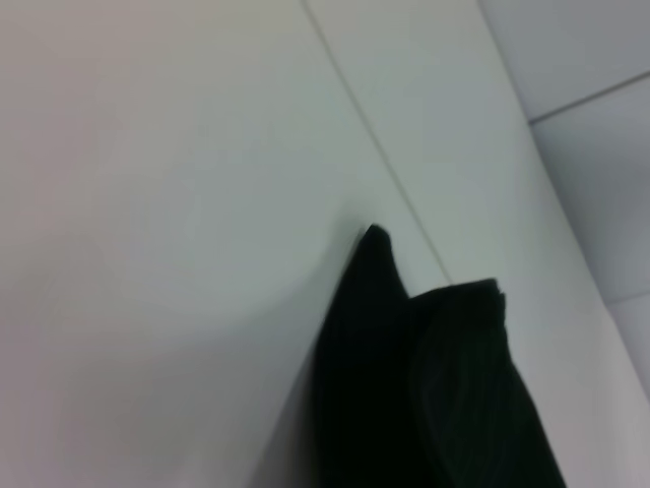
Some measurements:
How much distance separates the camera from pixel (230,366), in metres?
I'd estimate 0.211 metres.

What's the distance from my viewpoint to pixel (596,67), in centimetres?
85.5 centimetres or so.

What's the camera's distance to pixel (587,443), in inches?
The depth is 24.4 inches.

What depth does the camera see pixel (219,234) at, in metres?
About 0.228 metres from the camera.

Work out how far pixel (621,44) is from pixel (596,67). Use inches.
Best guess: 1.6 inches.

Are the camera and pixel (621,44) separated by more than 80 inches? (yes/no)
No

